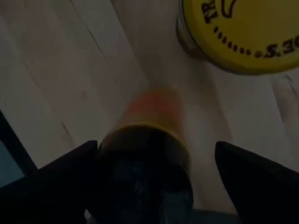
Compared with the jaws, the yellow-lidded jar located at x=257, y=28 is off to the right.
